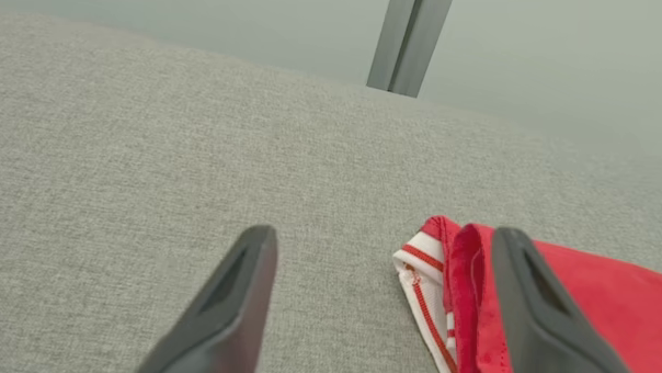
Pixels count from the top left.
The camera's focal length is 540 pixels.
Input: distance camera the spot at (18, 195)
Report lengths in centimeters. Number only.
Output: 24.2
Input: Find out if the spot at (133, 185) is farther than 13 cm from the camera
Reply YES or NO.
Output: YES
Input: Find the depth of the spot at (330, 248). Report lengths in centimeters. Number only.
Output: 25.4
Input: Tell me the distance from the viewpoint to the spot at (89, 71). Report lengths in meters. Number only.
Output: 0.349
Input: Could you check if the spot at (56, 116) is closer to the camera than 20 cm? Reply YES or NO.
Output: NO
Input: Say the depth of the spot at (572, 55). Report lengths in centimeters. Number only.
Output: 74.6
